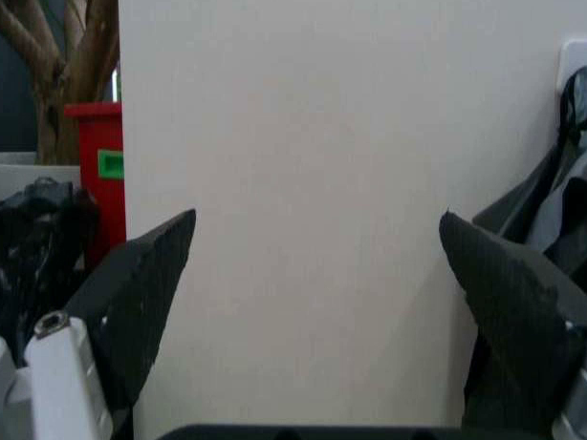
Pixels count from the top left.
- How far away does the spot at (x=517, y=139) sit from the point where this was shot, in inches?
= 15.8
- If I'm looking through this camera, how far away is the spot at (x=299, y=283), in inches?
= 17.2
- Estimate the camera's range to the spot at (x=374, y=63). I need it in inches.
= 15.6
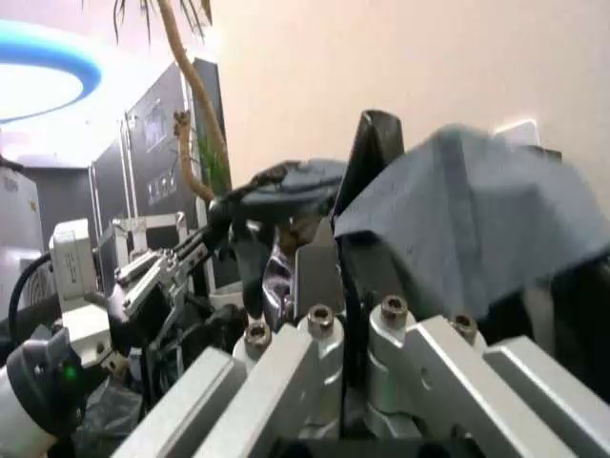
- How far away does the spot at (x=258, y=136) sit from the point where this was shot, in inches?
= 28.2
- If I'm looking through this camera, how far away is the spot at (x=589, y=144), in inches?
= 13.7
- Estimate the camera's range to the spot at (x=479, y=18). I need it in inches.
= 16.2
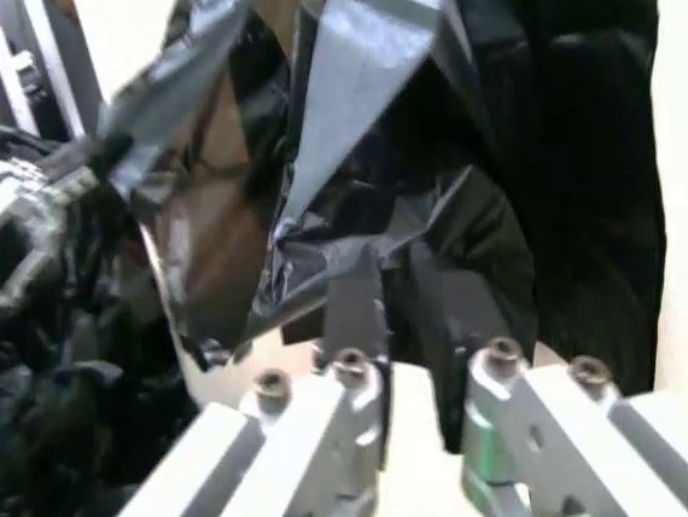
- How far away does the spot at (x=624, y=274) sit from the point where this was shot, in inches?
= 11.8
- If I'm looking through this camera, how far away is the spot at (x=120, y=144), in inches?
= 11.6
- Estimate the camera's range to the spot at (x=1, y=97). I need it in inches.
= 35.6
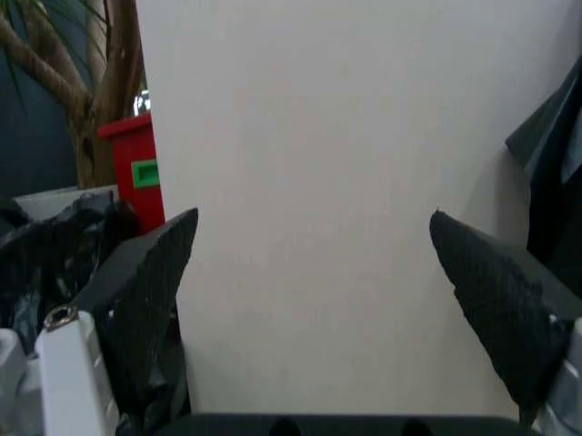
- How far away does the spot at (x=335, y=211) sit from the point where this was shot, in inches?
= 16.4
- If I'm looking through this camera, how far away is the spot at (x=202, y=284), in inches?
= 17.5
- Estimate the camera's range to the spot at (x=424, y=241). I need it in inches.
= 16.2
